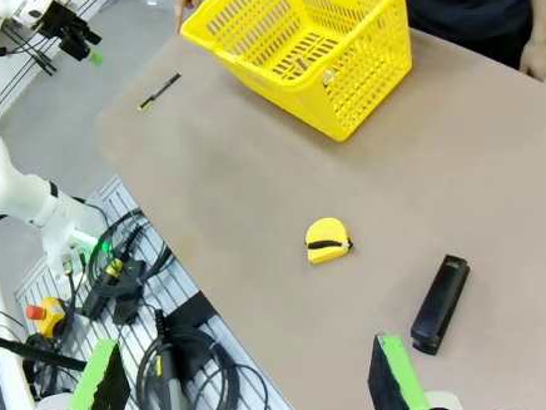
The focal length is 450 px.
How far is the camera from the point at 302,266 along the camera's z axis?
65.7 centimetres

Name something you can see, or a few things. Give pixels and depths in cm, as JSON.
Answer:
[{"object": "basket", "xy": [306, 21], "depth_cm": 88.0}]

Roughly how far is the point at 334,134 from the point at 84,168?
2.399m

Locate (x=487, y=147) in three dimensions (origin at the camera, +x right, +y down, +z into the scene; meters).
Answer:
(0.311, -0.082, 0.604)

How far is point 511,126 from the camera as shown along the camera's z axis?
60.0 centimetres

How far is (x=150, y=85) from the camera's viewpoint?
43.05 inches

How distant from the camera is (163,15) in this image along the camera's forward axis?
3.242 metres

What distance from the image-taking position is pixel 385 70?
668mm

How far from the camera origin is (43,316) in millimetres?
980

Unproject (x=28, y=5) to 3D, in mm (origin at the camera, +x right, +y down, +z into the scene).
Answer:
(-459, -381, 717)

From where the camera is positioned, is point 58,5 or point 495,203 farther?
point 58,5

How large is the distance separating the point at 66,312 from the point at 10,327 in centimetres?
23.9

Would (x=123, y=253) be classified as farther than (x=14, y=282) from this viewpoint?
No

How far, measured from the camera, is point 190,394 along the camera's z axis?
791 mm

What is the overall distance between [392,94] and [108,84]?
112.49 inches

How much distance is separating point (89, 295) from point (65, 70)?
10.932 ft

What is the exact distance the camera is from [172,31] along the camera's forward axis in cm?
303.3

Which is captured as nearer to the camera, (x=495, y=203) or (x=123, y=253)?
(x=495, y=203)
